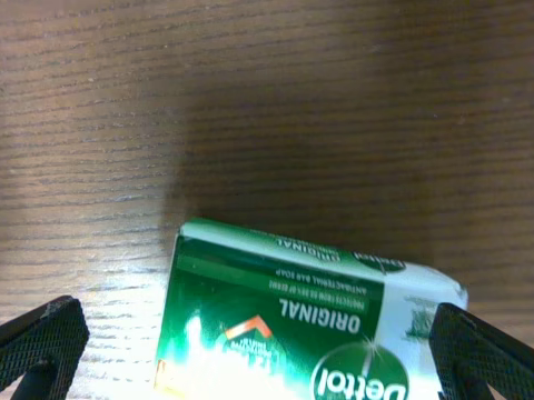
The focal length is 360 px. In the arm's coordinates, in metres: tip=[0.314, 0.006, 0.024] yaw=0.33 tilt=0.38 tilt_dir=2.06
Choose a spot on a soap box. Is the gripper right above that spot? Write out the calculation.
Soap box: at (298, 317)
Going straight down, the gripper lands at: (253, 321)
Error right in the image ≈ 0.012 m
Error up in the image ≈ 0.002 m
Image right, in the arm's axes = (cos(yaw), sin(yaw)) = (cos(0.33), sin(0.33)) = (0.946, 0.324)
Image up, in the arm's axes = (-sin(yaw), cos(yaw)) = (-0.324, 0.946)
Move = error right * image right + error up * image up = 0.012 * (0.946, 0.324) + 0.002 * (-0.324, 0.946) = (0.011, 0.006) m
Goal = tip + move = (0.314, 0.006) + (0.011, 0.006) = (0.325, 0.012) m
Length of the move = sqrt(0.011^2 + 0.006^2) = 0.013 m
Lined up (within 0.02 m)? 0.013 < 0.02, so yes
